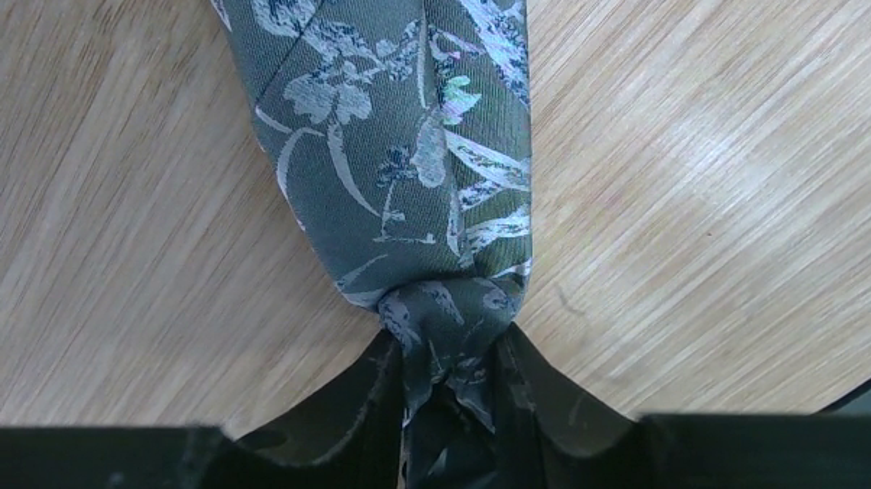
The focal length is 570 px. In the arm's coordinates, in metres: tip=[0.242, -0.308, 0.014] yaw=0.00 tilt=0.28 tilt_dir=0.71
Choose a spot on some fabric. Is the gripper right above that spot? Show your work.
Fabric: at (371, 7)
Spot straight below the gripper: (451, 312)
Gap right in the picture ≈ -0.014 m
Gap up in the picture ≈ 0.083 m
Picture right, in the arm's axes = (cos(yaw), sin(yaw)) = (cos(0.00), sin(0.00)) = (1.000, 0.000)
Picture up, in the arm's axes = (-sin(yaw), cos(yaw)) = (0.000, 1.000)
Move = gap right * picture right + gap up * picture up = -0.014 * (1.000, 0.000) + 0.083 * (0.000, 1.000) = (-0.014, 0.083) m
Target = tip + move = (0.242, -0.308) + (-0.014, 0.083) = (0.228, -0.225) m
Length of the move = sqrt((-0.014)^2 + 0.083^2) = 0.084 m
Lined up (within 0.02 m)? 0.084 >= 0.02, so no
